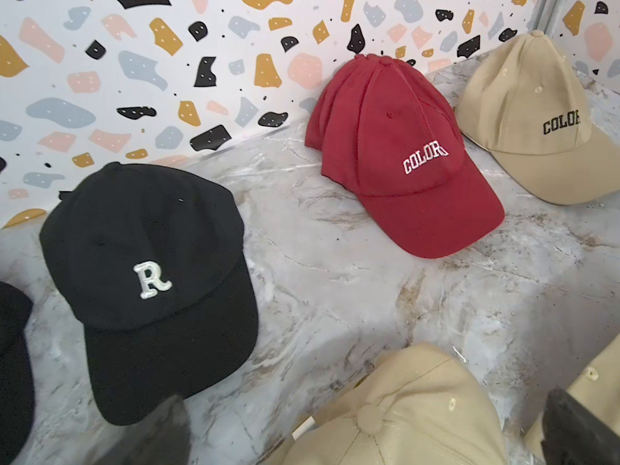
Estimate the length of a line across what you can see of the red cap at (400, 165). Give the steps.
Actual span ≈ 17.2 cm
Endpoints: (362, 204), (453, 113)
Span in the image = √((453 − 362)² + (204 − 113)²) = 129 px
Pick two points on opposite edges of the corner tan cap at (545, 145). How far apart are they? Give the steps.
Actual span ≈ 23.3 cm
Endpoints: (489, 55), (580, 202)
Span in the image = √((580 − 489)² + (202 − 55)²) = 173 px
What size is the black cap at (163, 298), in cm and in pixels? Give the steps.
Actual span ≈ 22.2 cm
Endpoints: (115, 163), (197, 391)
Span in the image = √((197 − 115)² + (391 − 163)²) = 242 px
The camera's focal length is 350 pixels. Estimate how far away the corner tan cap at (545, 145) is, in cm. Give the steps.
Depth = focal length × actual span / span in the image = 350 × 23.3 / 173 = 47.1 cm
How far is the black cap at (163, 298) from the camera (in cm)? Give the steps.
Depth = focal length × actual span / span in the image = 350 × 22.2 / 242 = 32.1 cm
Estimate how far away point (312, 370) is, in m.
0.339
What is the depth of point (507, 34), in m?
0.703
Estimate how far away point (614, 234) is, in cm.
42.8
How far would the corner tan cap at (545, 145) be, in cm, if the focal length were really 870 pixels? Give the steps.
Depth = focal length × actual span / span in the image = 870 × 23.3 / 173 = 117.2 cm
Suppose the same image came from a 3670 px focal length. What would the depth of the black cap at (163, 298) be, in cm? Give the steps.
Depth = focal length × actual span / span in the image = 3670 × 22.2 / 242 = 336.7 cm
